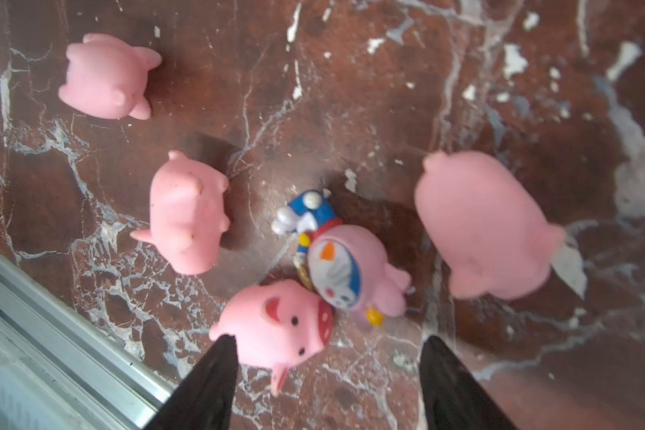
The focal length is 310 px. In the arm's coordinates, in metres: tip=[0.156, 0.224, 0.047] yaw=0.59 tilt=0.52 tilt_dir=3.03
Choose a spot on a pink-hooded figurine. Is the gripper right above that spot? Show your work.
Pink-hooded figurine: pixel (343, 267)
Where the gripper would land: (358, 287)
Gap right in the picture ≈ 0.003 m
Gap up in the picture ≈ 0.020 m
Picture right, in the arm's axes = (cos(yaw), sin(yaw)) = (cos(0.59), sin(0.59)) = (0.831, 0.556)
Picture up, in the arm's axes = (-sin(yaw), cos(yaw)) = (-0.556, 0.831)
Move = gap right × picture right + gap up × picture up = 0.003 × (0.831, 0.556) + 0.020 × (-0.556, 0.831) = (-0.009, 0.018) m
Target = tip + move = (0.156, 0.224) + (-0.009, 0.018) = (0.147, 0.242) m
Distance to move = √((-0.009)² + 0.018²) = 0.02012 m
Lined up (within 0.02 m)? 0.02012 ≥ 0.02, so no
